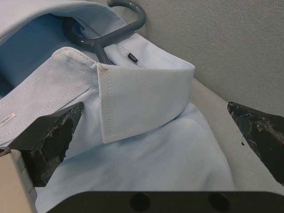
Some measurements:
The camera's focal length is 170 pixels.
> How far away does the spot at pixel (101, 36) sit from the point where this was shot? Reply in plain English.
17.1 cm.
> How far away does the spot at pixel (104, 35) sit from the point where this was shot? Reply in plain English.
18.6 cm.
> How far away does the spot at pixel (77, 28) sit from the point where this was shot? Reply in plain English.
17.8 cm.
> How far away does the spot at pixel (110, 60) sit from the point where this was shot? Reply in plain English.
16.8 cm.
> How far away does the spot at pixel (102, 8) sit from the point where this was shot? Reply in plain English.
16.9 cm.
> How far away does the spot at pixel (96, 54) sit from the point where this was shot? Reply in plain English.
16.7 cm.
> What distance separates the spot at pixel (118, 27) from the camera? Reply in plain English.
I'd estimate 18.7 cm.
